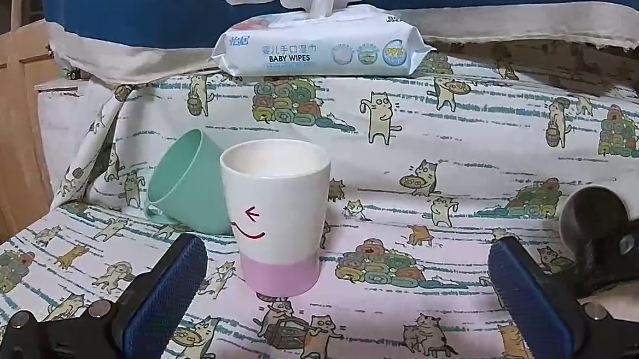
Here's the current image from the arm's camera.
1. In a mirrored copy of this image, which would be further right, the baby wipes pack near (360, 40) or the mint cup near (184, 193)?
the mint cup
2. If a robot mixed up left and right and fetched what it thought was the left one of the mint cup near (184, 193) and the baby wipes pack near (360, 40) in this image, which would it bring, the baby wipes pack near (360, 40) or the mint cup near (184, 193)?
the baby wipes pack
